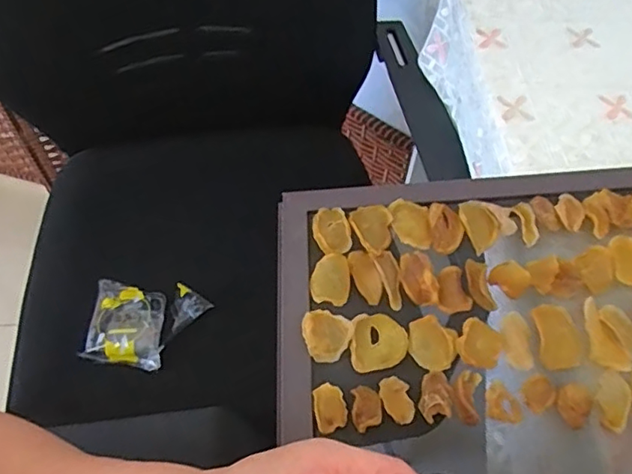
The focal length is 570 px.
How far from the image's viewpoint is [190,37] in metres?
0.820

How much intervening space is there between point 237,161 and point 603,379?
2.210ft

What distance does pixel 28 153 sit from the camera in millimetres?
1200

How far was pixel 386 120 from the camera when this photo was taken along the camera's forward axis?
3.454 ft

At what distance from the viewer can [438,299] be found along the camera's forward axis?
347mm

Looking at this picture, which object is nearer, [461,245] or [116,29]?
[461,245]

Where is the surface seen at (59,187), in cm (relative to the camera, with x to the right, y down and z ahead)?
(-36.8, -7.1, 81.5)

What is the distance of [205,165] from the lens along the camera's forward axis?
88.9cm

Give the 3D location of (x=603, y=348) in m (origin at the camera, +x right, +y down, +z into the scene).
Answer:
(0.166, 0.065, 0.331)

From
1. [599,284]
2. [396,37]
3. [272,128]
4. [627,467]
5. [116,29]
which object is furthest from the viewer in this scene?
[272,128]

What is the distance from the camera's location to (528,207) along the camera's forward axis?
0.375 m

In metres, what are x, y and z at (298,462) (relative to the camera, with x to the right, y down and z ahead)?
(-0.008, 0.100, 0.251)

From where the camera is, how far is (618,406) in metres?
0.313

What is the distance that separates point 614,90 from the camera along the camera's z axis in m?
0.469

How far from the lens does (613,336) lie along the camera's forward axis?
0.334 meters

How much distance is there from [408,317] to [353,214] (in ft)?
0.259

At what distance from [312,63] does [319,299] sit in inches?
23.96

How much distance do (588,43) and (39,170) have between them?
1.125 meters

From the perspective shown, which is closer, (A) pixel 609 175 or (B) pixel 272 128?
(A) pixel 609 175

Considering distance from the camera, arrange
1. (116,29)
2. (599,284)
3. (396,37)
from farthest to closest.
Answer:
1. (116,29)
2. (396,37)
3. (599,284)

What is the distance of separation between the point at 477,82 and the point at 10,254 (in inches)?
48.08

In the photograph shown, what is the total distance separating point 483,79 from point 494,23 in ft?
0.223
